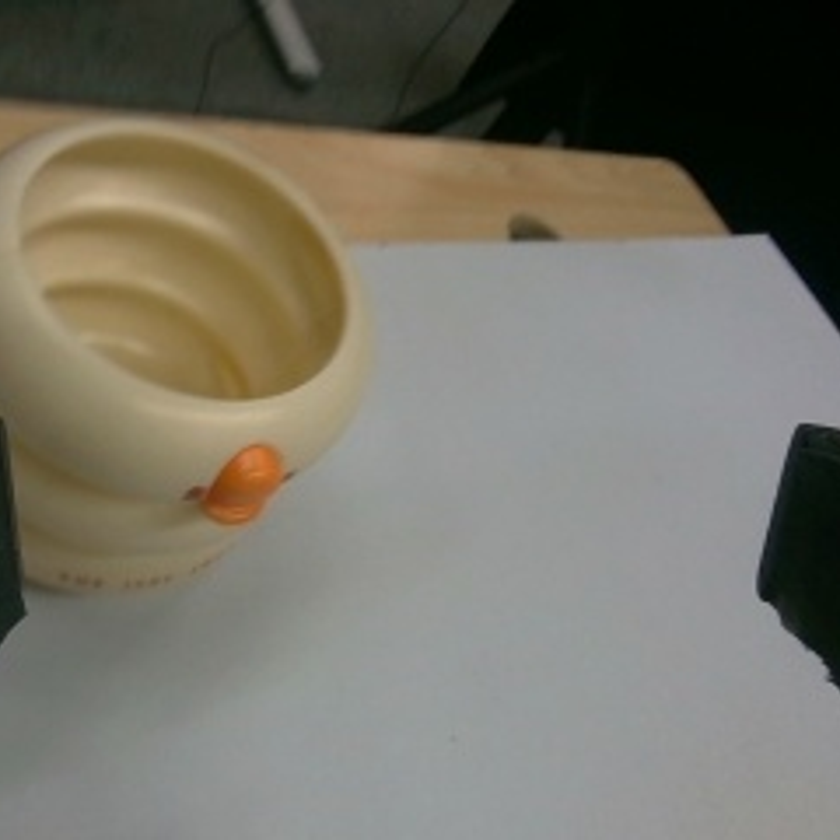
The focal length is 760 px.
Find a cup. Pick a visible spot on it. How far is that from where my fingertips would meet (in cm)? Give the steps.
Where the fingertips would meet: pixel (383, 471), depth ≈ 11.4 cm
Cup: pixel (152, 351), depth ≈ 21.7 cm
Ahead = object depth - fingertip depth = 21.7 - 11.4 = 10.3 cm
Right of the fingertips ≈ -5.7 cm
Down from the fingertips ≈ -2.7 cm
Straight-line distance = √(ahead² + right² + down²) = √(10.3² + (-5.7)² + (-2.7)²) = 12.1 cm
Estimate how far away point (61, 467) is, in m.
0.157
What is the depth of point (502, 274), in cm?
39.4
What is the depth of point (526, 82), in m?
1.189
